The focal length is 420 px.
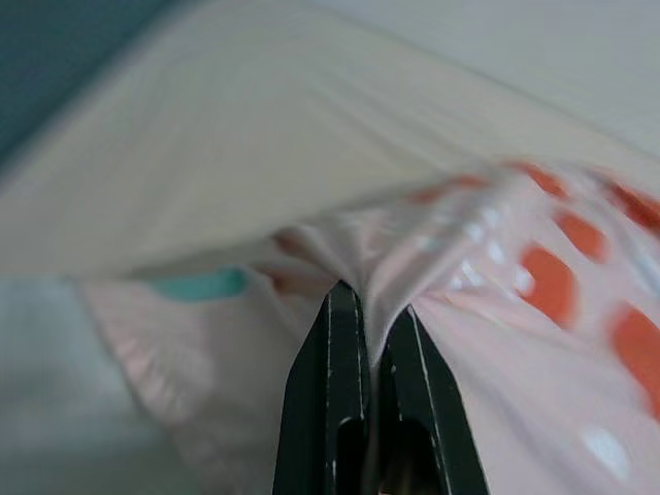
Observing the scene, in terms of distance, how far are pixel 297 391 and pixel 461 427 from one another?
0.028 metres

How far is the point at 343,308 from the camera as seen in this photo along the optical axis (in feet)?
0.271

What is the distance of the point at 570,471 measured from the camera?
0.107 m

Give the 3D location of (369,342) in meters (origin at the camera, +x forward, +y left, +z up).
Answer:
(0.079, -0.007, -0.018)

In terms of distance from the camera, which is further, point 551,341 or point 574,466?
point 551,341

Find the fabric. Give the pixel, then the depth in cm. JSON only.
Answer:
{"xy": [413, 279], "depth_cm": 10.3}

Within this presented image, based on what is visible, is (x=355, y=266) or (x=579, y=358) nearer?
(x=355, y=266)

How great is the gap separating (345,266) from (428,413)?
0.040m

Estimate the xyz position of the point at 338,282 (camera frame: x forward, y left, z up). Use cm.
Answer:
(9.1, -0.1, -0.8)

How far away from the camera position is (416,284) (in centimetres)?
10.2

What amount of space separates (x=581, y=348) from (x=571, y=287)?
1.05 inches

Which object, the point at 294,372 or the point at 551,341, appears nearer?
the point at 294,372

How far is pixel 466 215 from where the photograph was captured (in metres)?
0.136

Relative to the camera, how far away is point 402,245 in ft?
0.380

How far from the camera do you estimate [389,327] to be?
0.081m

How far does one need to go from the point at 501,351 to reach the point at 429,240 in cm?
4.3

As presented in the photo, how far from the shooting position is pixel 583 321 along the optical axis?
15.0cm

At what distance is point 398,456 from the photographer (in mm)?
72
